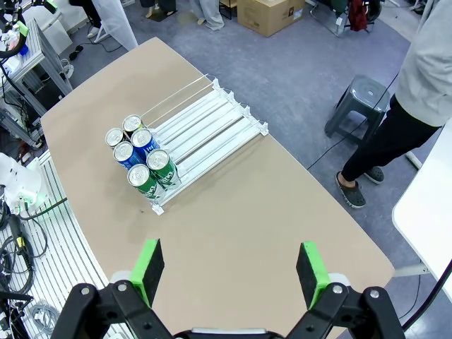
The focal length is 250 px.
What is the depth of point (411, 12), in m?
2.42
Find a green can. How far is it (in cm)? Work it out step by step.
Position in the image: (162, 166)
Edges: (153, 174), (172, 162)
Apparent size = sqrt((172 - 153)^2 + (174 - 162)^2) = 22 px
Actual size: about 5.1 cm
Distance = focal length * actual size / apparent size = 250 * 5.1 / 22 = 58.0 cm
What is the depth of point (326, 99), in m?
1.81
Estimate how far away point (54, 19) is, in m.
1.99
